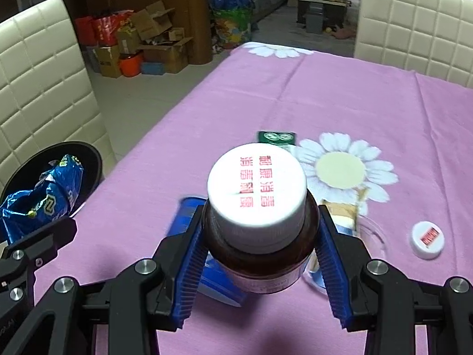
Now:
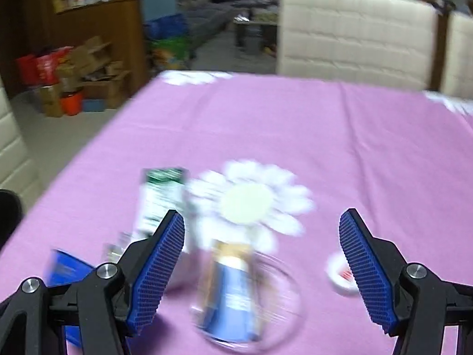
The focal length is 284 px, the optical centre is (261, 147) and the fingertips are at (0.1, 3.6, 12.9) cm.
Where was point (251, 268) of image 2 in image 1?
[354, 226]
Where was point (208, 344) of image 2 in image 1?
[310, 291]
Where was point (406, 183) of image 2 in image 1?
[470, 170]
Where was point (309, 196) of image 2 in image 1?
[392, 170]
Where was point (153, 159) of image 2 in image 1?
[248, 121]
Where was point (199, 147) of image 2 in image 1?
[293, 116]
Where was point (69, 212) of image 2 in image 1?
[163, 164]
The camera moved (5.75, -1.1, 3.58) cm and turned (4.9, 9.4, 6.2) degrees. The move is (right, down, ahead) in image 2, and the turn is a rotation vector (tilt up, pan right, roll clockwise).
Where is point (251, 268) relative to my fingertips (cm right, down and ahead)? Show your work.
In image 1: (354, 226)
Lens distortion: too large to triangulate
Estimated depth ≈ 19.4 cm
Right of the camera ≈ -0.8 cm
Down from the camera ≈ 8.9 cm
Offset = (right, down, depth) - fingertips = (-0.8, 8.9, 19.4) - (0.1, 3.6, 12.9) = (-0.9, 5.3, 6.5) cm
If I closed now, would that point be between the fingertips? no
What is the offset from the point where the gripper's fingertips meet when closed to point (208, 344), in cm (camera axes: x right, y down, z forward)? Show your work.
In image 1: (310, 291)
Lens distortion: too large to triangulate
Estimated depth ≈ 16.8 cm
Right of the camera ≈ -3.9 cm
Down from the camera ≈ 14.4 cm
Offset = (right, down, depth) - fingertips = (-3.9, 14.4, 16.8) - (0.1, 3.6, 12.9) = (-4.0, 10.8, 3.9) cm
If I closed now, would that point be between the fingertips? no
